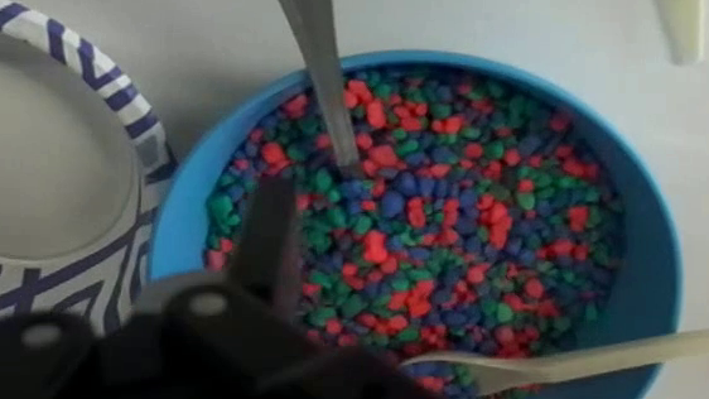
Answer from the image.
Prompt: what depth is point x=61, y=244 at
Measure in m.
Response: 0.384 meters.

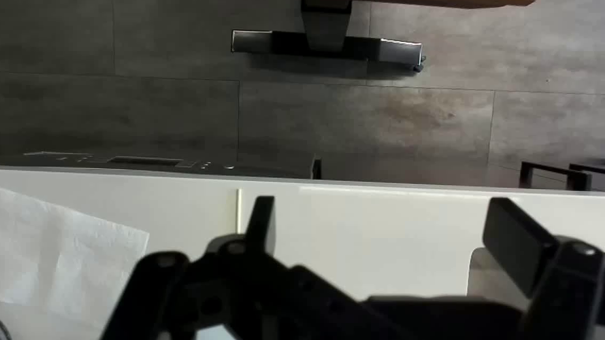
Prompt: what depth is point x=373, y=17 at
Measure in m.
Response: 1.368 meters.

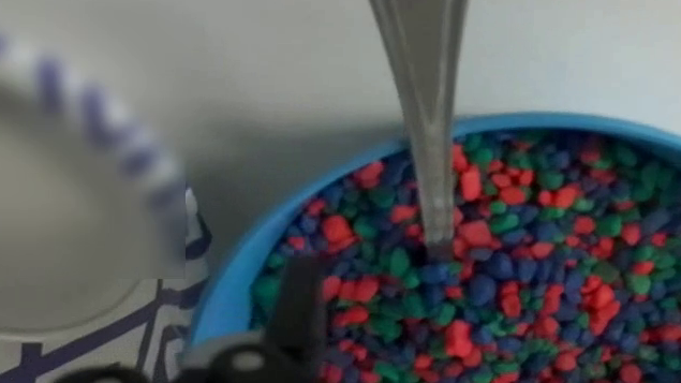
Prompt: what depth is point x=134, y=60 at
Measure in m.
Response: 0.236 meters.

